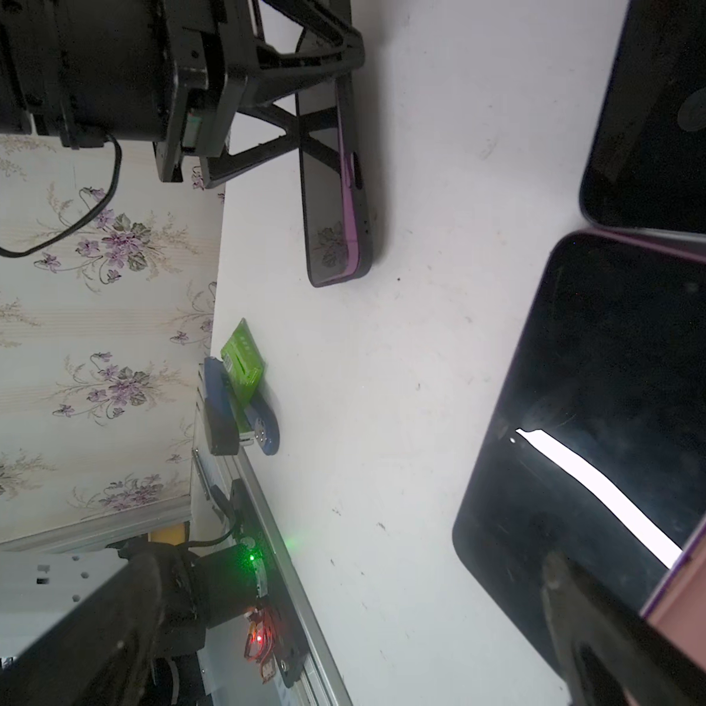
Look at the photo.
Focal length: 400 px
The lateral shift required before the jaws line up with the green packet at (243, 363) is 10.6 centimeters left.
In the wrist camera view, aligning the jaws with the phone at (671, 346) takes a move of 9.7 centimeters right and 3.6 centimeters up.
Ignoring sideways offset, the green packet at (243, 363) is ahead of the fingertips along the tool axis by 29.8 centimeters.
Along the tool axis, the phone at (671, 346) sits beyond the tool tip by 4.5 centimeters.
